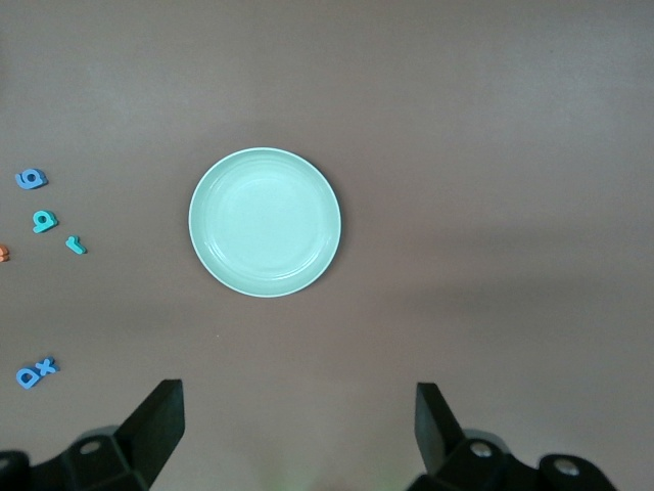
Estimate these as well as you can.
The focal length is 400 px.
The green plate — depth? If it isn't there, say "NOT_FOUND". 21 in
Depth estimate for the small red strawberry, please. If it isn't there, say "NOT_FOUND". NOT_FOUND
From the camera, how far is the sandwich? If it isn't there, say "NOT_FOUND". NOT_FOUND
